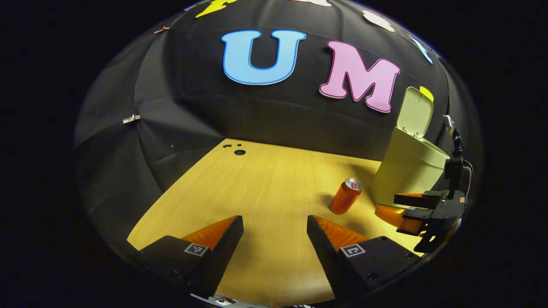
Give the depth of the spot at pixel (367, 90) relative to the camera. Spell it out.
Forty centimetres

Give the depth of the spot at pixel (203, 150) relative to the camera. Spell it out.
Sixty-nine centimetres

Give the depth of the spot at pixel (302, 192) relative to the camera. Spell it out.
Forty-two centimetres

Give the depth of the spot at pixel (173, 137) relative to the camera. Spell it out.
Fifty-eight centimetres

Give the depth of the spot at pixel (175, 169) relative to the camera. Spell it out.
Sixty-two centimetres

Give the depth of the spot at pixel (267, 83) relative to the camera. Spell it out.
Forty-seven centimetres

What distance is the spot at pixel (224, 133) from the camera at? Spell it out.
Sixty-seven centimetres

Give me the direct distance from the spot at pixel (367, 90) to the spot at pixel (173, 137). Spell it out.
Ninety-six centimetres

